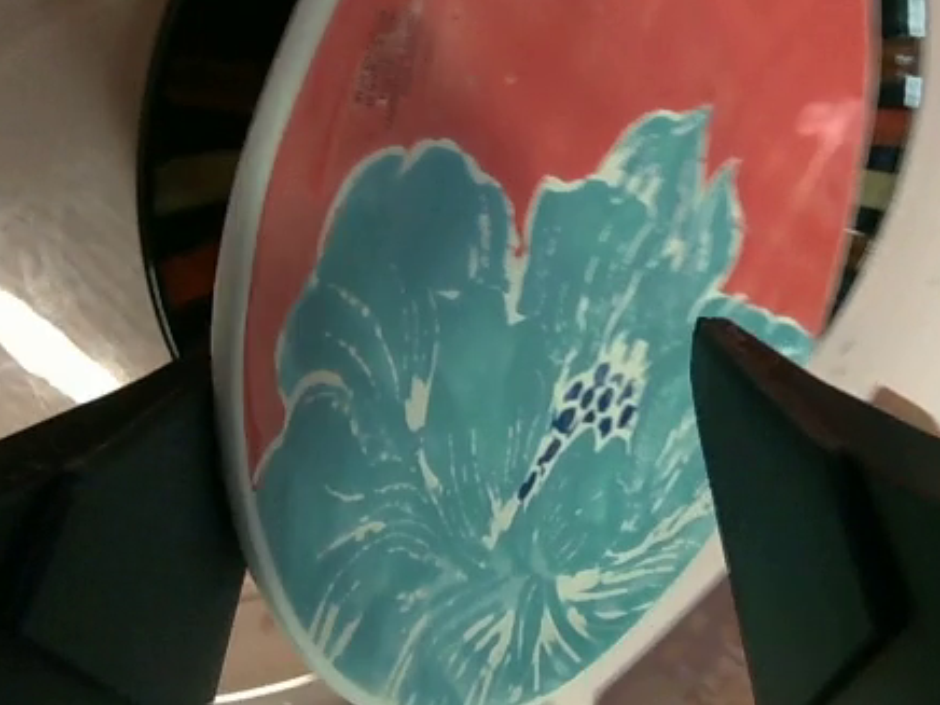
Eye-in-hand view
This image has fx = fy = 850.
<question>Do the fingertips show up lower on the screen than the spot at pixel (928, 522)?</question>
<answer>Nope</answer>
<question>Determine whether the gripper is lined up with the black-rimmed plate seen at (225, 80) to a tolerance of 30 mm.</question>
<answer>Nope</answer>
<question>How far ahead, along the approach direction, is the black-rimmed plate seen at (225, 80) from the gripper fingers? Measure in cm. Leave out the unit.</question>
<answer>4.3</answer>
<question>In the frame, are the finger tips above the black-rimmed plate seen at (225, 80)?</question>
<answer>Nope</answer>
